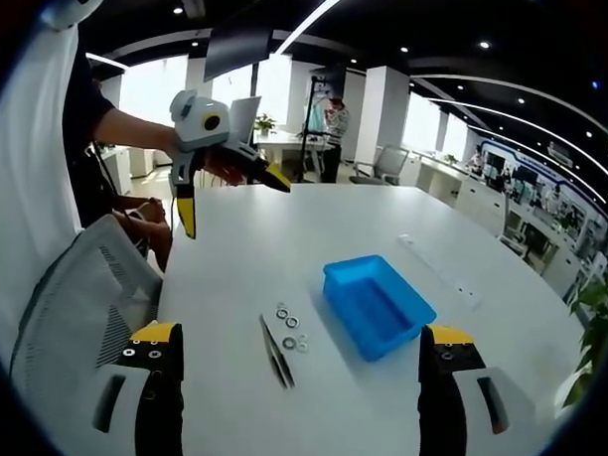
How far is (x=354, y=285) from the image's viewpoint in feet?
1.210

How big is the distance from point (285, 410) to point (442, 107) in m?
6.650

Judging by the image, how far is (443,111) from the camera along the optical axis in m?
4.251

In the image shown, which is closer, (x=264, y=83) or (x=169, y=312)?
(x=169, y=312)

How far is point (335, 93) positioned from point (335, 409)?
6.739 ft

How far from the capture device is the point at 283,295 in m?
0.336

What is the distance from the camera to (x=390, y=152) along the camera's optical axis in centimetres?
240.0

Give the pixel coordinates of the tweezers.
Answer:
(275, 356)

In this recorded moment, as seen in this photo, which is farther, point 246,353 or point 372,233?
point 372,233

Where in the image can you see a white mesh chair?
(75, 308)

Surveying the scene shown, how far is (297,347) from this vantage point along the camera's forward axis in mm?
252

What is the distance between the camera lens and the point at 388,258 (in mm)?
459

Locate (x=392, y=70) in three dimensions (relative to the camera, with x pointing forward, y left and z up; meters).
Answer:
(3.083, -1.798, 3.221)

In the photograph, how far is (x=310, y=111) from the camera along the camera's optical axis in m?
1.781

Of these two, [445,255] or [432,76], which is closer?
[445,255]

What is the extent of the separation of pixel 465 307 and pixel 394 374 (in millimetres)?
243

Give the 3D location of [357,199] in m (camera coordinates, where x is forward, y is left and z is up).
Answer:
(0.786, -0.204, 0.111)

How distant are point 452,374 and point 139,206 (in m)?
1.141

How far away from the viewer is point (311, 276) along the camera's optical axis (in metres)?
0.383
